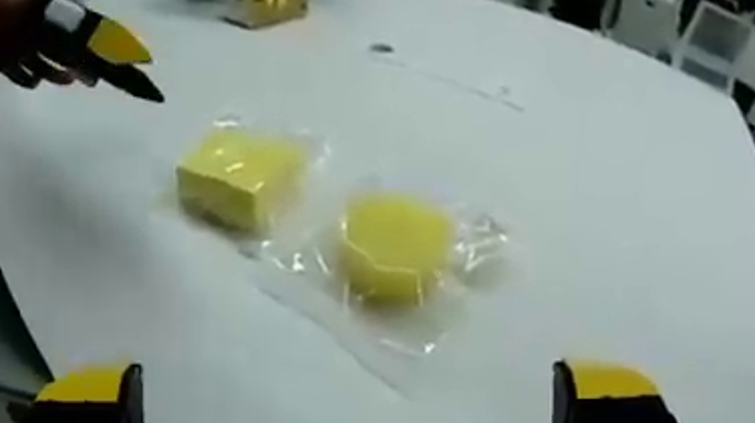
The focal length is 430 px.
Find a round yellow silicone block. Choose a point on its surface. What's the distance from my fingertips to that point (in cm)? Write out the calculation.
Where the fingertips would meet: at (381, 357), depth ≈ 12.8 cm
Round yellow silicone block: at (397, 238), depth ≈ 28.3 cm
Forward = object depth - fingertip depth = 28.3 - 12.8 = 15.5 cm
Right of the fingertips ≈ 2.3 cm
Down from the fingertips ≈ -1.9 cm
Straight-line distance = √(forward² + right² + down²) = √(15.5² + 2.3² + (-1.9)²) = 15.8 cm
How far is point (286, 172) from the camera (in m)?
0.342
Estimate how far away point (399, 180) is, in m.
0.392
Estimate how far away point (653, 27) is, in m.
2.177
